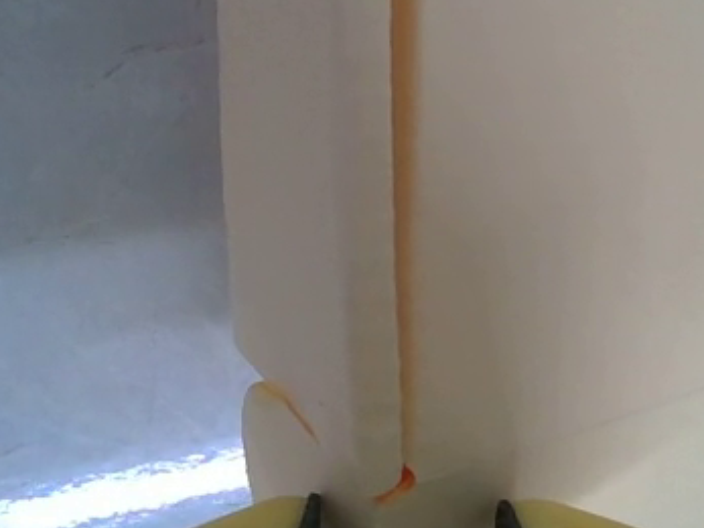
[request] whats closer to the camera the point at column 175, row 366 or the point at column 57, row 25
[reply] point at column 57, row 25
